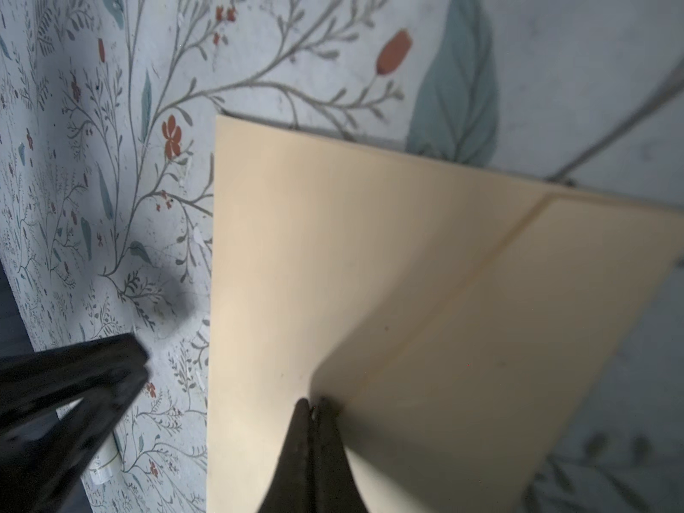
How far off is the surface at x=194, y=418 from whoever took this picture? Approx. 6.1 inches.
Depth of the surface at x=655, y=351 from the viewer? Approx. 2.0 inches.
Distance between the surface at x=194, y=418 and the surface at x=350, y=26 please Approx. 7.2 inches.
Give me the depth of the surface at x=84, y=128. Approx. 6.2 inches.
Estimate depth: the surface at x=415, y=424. Approx. 3.0 inches.
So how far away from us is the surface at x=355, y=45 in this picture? Approx. 2.5 inches.
